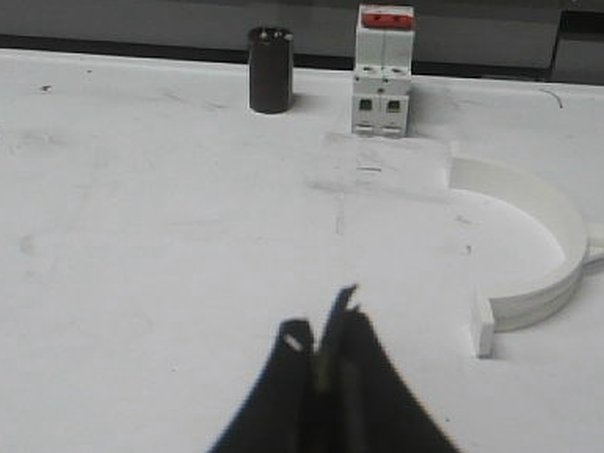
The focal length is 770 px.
Question: Please determine whether pixel (57, 281) is closer to the camera than pixel (160, 450). Yes or no?
Answer: no

Question: What's the camera's distance to pixel (38, 253), in meters?
Answer: around 0.391 m

Question: Between pixel (405, 215) and pixel (334, 185), how far is it, in meters?
Answer: around 0.047 m

Question: Check whether the distance from the camera to pixel (261, 2) is below 1 m. Yes or no?
Answer: yes

Question: Given pixel (334, 185) and pixel (69, 433), return the one closer to the camera.
Answer: pixel (69, 433)

Question: Find the depth of pixel (405, 215). (in meters)
Answer: around 0.422 m

